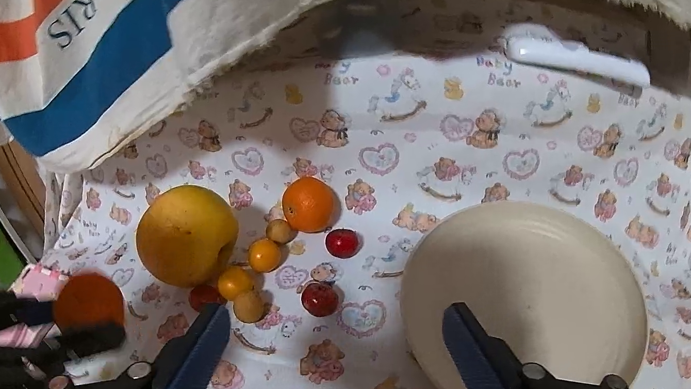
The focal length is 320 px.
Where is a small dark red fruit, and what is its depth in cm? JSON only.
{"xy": [341, 242], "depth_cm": 25.9}
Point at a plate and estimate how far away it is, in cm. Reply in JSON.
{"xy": [544, 282], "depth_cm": 20.5}
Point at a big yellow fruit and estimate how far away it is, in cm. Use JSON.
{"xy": [186, 233], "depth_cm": 21.7}
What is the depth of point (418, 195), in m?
0.292
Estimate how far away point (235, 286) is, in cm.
23.3
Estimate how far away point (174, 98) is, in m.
0.211
